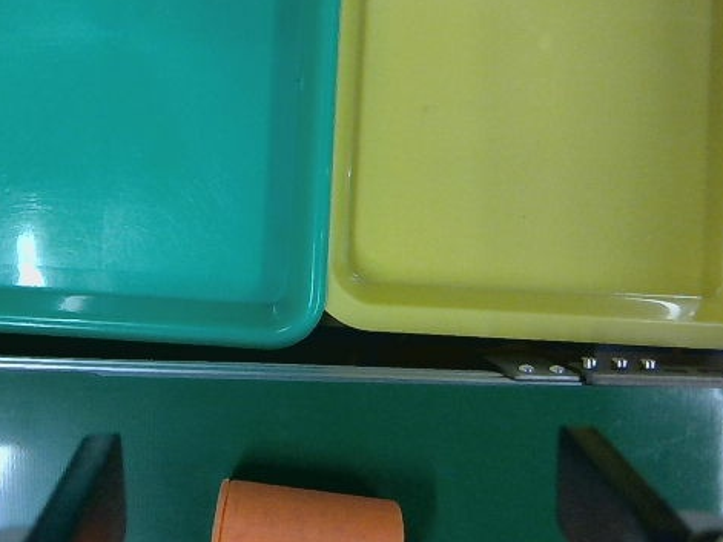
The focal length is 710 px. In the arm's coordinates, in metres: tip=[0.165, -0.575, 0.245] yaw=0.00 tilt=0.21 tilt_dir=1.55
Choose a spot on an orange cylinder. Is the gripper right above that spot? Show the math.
Orange cylinder: at (264, 519)
Where the gripper would land: (307, 340)
Gap right in the picture ≈ -0.021 m
Gap up in the picture ≈ -0.069 m
Picture right, in the arm's axes = (cos(yaw), sin(yaw)) = (cos(0.00), sin(0.00)) = (1.000, 0.000)
Picture up, in the arm's axes = (-sin(yaw), cos(yaw)) = (0.000, 1.000)
Move = gap right × picture right + gap up × picture up = -0.021 × (1.000, 0.000) + (-0.069) × (0.000, 1.000) = (-0.021, -0.069) m
Goal = tip + move = (0.165, -0.575) + (-0.021, -0.069) = (0.144, -0.644) m
Length of the move = √((-0.021)² + (-0.069)²) = 0.072 m
Lined up (within 0.02 m)? 0.072 ≥ 0.02, so no
